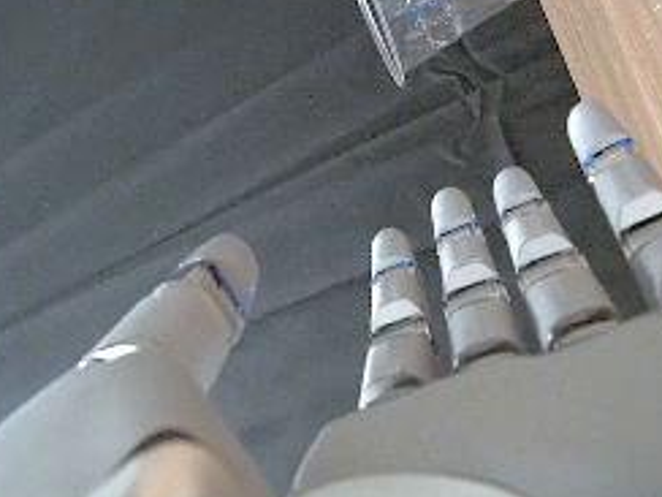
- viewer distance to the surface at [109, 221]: 24.8 inches
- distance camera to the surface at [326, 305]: 21.6 inches
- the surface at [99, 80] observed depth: 25.9 inches
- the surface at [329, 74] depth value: 22.5 inches
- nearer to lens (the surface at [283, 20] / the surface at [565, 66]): the surface at [565, 66]
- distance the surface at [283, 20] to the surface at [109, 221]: 10.0 inches
